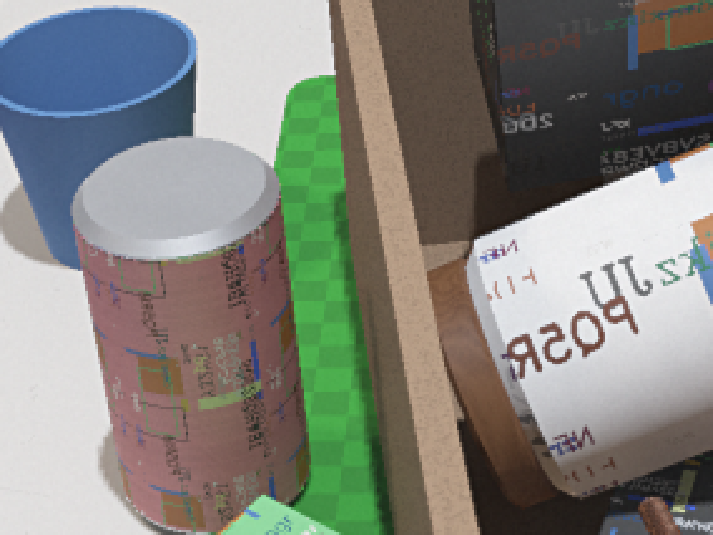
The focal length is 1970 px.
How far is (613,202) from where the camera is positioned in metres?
0.60

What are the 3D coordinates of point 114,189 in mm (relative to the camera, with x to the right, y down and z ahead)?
(-76, -24, 619)

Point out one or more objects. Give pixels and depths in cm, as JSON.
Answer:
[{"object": "cup", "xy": [86, 76], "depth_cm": 81.6}, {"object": "jar", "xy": [646, 325], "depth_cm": 57.7}, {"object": "can", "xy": [194, 330], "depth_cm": 61.0}]

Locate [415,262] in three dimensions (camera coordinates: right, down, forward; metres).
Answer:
(0.015, -0.001, 0.494)

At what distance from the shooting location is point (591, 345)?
1.903 feet

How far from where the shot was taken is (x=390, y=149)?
537 mm

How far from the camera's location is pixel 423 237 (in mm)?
785

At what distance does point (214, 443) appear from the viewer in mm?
637

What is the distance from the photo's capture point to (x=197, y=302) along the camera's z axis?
0.60 meters

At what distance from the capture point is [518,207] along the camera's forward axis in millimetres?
781

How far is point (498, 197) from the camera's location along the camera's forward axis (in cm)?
77.7
